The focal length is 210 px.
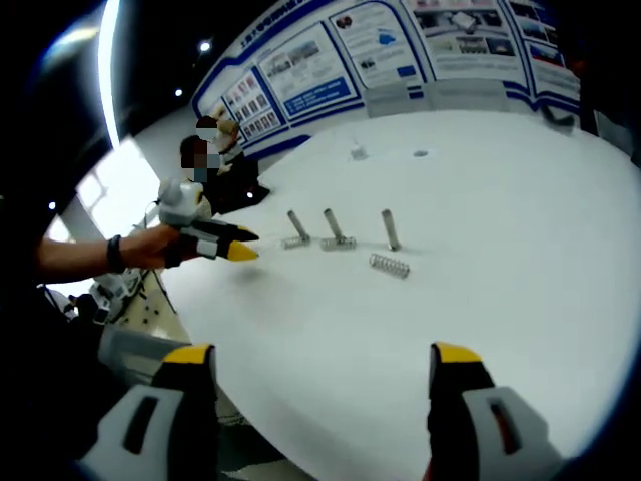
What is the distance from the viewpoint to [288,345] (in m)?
0.221

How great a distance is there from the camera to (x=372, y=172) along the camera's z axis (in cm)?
44.9

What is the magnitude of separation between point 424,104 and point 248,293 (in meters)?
2.180

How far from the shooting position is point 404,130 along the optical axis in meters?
0.619

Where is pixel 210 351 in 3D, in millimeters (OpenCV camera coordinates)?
(-61, 56, 92)

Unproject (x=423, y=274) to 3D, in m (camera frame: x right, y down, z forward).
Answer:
(0.113, 0.029, 0.219)

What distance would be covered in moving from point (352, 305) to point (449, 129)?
25.11 inches

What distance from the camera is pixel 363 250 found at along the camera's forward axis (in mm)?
287

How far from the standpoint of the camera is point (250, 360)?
0.222m

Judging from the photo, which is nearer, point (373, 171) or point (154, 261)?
point (154, 261)

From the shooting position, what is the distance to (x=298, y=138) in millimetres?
2706

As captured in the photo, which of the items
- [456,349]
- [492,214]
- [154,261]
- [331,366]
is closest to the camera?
[456,349]

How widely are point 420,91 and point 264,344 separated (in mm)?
2229

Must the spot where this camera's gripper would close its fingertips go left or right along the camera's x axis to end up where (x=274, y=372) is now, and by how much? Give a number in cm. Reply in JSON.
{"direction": "left", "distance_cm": 5.9}

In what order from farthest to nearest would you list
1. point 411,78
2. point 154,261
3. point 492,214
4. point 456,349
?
point 411,78, point 154,261, point 492,214, point 456,349

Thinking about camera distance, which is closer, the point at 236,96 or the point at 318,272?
the point at 318,272

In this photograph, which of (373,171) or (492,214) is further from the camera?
(373,171)

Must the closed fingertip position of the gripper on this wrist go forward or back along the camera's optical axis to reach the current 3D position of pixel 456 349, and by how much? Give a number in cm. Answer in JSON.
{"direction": "back", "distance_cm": 3.6}

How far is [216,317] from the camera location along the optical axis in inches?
12.01

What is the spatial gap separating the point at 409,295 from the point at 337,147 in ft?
2.178

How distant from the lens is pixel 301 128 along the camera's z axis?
100.17 inches

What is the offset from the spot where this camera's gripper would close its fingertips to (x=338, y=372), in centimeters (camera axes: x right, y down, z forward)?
(0.9, 5.8, 5.3)

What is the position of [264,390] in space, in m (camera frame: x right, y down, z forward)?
(-0.065, 0.156, 0.186)

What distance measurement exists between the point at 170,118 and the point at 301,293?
501.4 centimetres

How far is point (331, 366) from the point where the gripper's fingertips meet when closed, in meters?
0.082

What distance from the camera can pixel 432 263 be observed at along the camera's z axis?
0.734 ft

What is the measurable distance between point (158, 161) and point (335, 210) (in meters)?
4.538
